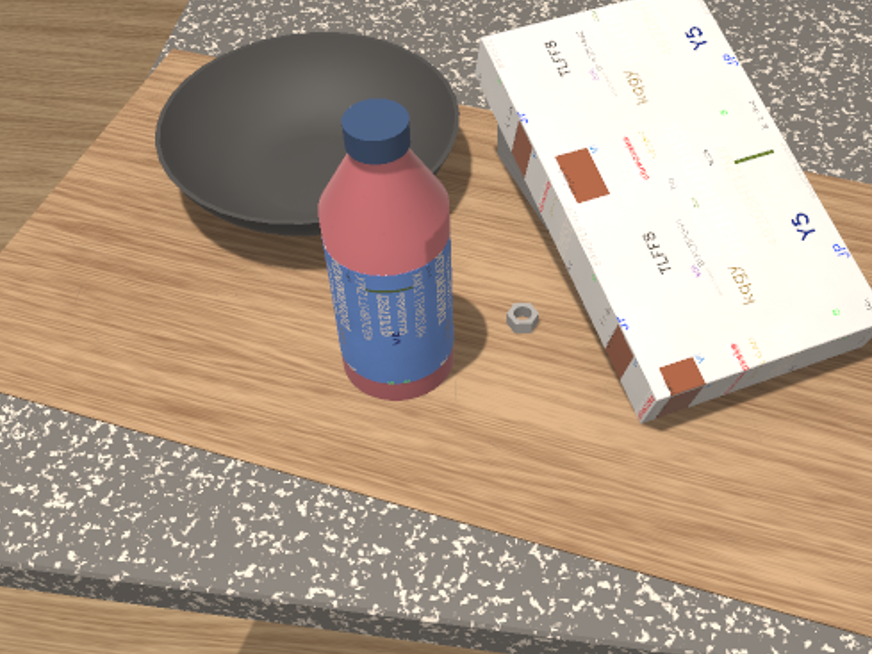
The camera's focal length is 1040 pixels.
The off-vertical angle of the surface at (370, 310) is 0 degrees.
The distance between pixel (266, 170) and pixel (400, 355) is 8 in.
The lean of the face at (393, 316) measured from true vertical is 0 degrees.
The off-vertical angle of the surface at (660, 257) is 74 degrees.
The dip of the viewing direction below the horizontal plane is 48 degrees.
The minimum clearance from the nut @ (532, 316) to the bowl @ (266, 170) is 4 in.
